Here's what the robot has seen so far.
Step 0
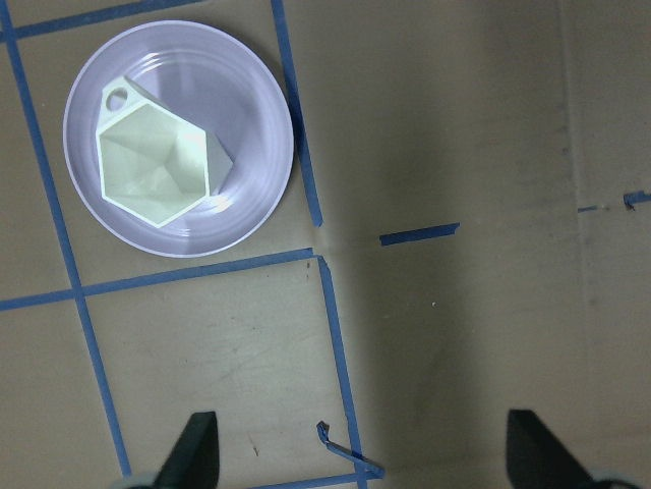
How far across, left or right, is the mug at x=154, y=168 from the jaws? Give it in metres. 0.164m left
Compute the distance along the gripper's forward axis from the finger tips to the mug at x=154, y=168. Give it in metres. 0.259m
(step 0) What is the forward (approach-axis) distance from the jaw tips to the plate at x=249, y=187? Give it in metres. 0.278m
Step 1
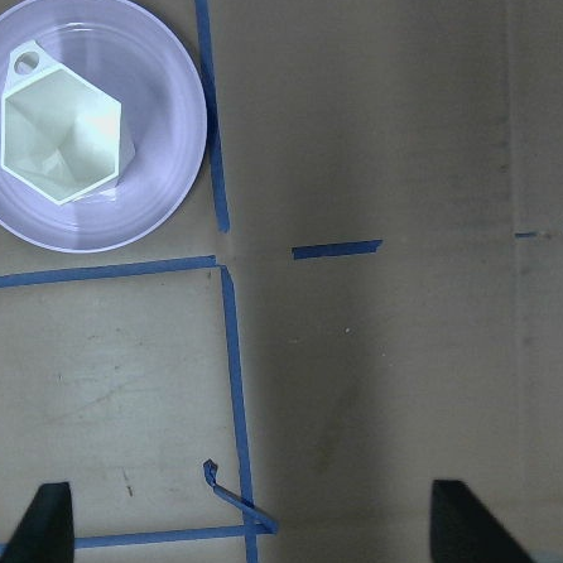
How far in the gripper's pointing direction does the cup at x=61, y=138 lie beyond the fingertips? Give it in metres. 0.320m
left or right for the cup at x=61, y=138 left
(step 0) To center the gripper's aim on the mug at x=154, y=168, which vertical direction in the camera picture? up
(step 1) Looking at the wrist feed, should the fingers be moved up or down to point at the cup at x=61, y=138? up
